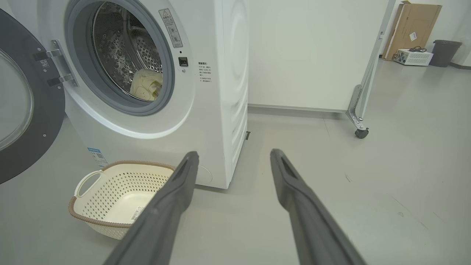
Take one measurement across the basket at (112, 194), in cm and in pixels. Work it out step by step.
Actual size ≈ 23.7 cm
Opposite edges: (89, 224), (139, 161)
Apparent size = √((139 - 89)² + (224 - 161)²) = 80 px
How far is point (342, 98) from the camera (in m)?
1.069
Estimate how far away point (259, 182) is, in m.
0.743
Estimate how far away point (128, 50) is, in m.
0.750
